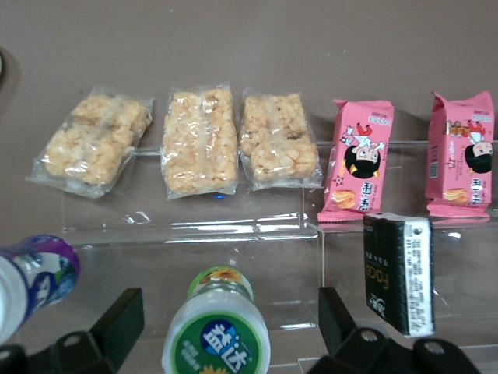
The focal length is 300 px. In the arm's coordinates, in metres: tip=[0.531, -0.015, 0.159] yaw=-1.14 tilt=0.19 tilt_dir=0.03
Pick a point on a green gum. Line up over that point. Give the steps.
Green gum: at (217, 333)
Spot straight below the gripper: (232, 245)
Offset right in the image ≈ -0.008 m
Offset up in the image ≈ -0.019 m
Image right, in the arm's axes = (cos(yaw), sin(yaw)) = (cos(-1.14), sin(-1.14)) = (0.418, -0.909)
Image up, in the arm's axes = (-sin(yaw), cos(yaw)) = (0.909, 0.418)
Move = offset right · image right + offset up · image up = -0.008 · (0.418, -0.909) + (-0.019) · (0.909, 0.418) = (-0.021, -0.001) m
New position = tip + move = (0.531, -0.015) + (-0.021, -0.001) = (0.510, -0.016) m
Distance to move = √((-0.021)² + (-0.001)²) = 0.021 m
Lined up before moving (within 0.02 m)? 0.021 ≥ 0.02, so no
